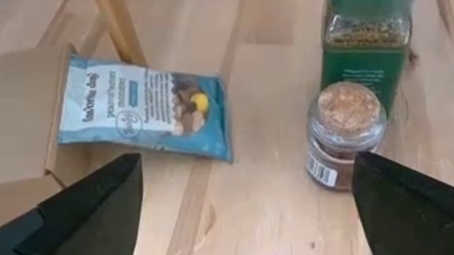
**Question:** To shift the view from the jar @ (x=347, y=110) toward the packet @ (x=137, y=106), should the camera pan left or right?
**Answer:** Left

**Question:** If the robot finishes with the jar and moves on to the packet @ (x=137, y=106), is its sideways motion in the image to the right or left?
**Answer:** Left

